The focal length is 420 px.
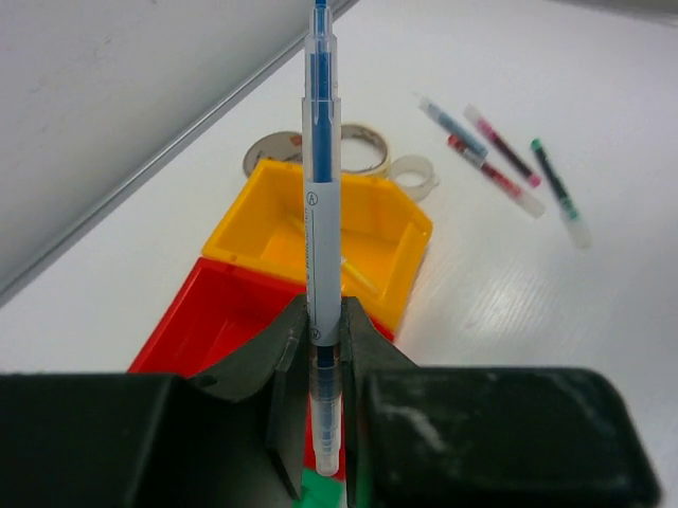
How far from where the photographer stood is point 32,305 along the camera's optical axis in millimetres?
460

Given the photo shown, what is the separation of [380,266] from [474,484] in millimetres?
387

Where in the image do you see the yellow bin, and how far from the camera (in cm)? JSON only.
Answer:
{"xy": [408, 266], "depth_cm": 37.3}

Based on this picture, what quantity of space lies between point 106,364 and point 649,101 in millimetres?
664

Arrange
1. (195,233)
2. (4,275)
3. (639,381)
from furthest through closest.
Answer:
(4,275) → (195,233) → (639,381)

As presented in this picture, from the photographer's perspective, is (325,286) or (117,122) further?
(117,122)

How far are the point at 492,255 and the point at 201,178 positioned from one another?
0.359 m

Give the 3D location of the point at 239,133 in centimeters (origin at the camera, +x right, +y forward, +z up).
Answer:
(-13.7, 55.4, 16.8)

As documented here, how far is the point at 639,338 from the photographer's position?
34.6cm

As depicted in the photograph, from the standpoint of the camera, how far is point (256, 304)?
0.378 m

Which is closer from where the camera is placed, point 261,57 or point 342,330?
point 342,330

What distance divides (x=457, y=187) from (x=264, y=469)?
42.7 cm

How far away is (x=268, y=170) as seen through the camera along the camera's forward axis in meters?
0.411

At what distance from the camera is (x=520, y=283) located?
0.388 meters

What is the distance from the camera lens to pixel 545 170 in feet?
1.472

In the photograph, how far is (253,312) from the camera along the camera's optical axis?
399 mm

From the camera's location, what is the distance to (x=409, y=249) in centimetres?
37.8

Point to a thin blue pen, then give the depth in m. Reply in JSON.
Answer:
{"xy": [320, 180], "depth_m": 0.109}

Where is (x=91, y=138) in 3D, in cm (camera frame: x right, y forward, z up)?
(-32.0, 52.3, 15.5)
